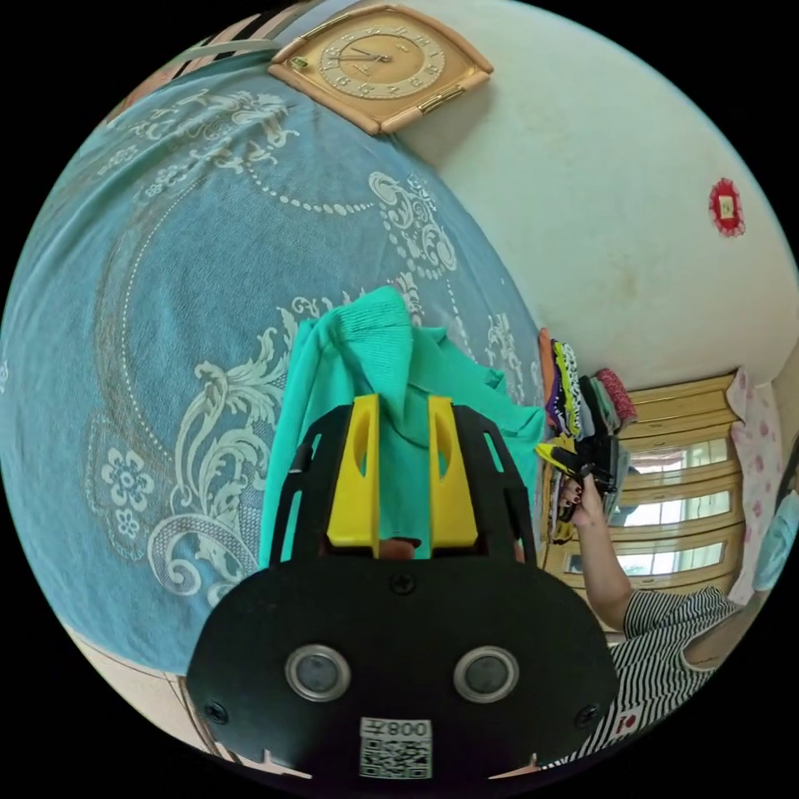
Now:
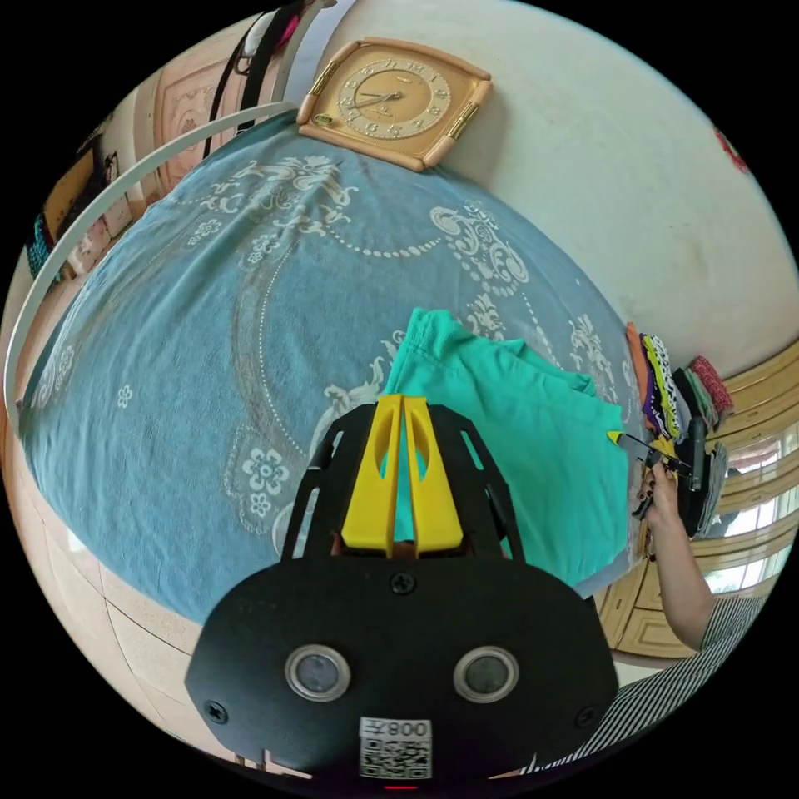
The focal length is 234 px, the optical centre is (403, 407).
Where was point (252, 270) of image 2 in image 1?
[145, 204]
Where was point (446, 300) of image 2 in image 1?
[364, 270]
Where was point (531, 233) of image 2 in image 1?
[468, 224]
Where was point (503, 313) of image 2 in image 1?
[424, 296]
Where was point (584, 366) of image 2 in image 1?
[497, 363]
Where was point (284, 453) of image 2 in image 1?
[145, 455]
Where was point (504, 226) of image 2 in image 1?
[443, 210]
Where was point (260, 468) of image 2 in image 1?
[120, 476]
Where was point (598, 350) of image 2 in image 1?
[511, 349]
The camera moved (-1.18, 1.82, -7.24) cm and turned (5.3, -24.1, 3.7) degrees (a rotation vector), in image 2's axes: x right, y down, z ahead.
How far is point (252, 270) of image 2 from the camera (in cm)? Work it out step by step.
Match in image 1: (145, 204)
Lens distortion: too large to triangulate
Depth ≈ 35.8 cm
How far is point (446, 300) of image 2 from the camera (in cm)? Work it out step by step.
Match in image 1: (364, 270)
Lens distortion: too large to triangulate
Depth ≈ 52.6 cm
